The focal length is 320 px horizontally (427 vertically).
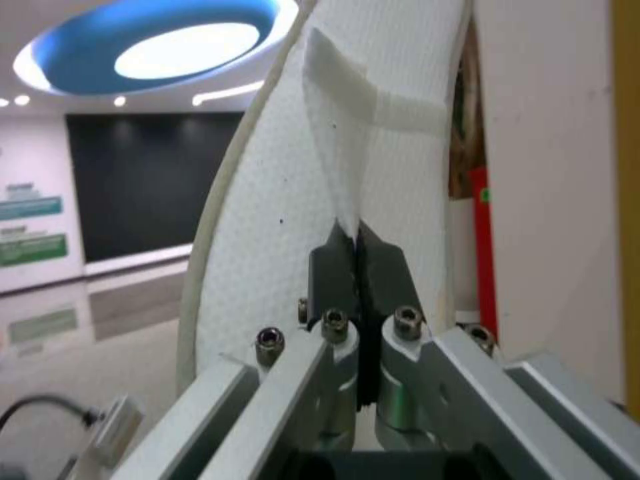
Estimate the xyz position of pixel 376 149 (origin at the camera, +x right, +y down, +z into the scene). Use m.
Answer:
(0.029, -0.034, 0.162)

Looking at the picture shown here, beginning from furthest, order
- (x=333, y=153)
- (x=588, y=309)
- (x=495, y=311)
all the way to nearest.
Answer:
1. (x=495, y=311)
2. (x=588, y=309)
3. (x=333, y=153)

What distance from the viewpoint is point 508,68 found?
95.2 centimetres

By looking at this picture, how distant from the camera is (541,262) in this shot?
3.091ft

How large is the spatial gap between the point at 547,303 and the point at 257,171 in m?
1.07

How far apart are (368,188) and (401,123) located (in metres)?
0.04

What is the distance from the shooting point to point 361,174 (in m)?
0.15

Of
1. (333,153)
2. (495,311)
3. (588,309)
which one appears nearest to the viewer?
(333,153)

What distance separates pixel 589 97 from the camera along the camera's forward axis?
2.579ft

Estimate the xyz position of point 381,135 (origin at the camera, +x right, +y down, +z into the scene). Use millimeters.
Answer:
(31, -40, 164)

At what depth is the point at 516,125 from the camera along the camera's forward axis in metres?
0.95

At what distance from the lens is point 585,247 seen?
83.6cm

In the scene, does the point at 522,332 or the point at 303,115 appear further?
the point at 522,332

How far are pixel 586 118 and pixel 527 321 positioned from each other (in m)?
0.47

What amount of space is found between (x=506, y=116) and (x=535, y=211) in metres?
0.23

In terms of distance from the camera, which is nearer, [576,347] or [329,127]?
[329,127]

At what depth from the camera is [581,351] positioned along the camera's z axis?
0.88m

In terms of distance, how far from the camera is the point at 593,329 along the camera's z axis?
0.84 metres

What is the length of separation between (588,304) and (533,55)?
0.53 meters

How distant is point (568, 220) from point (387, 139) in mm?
948

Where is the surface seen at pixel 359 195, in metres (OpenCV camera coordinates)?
(0.019, -0.016, 0.151)

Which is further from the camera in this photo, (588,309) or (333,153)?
(588,309)

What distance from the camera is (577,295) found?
2.844 ft
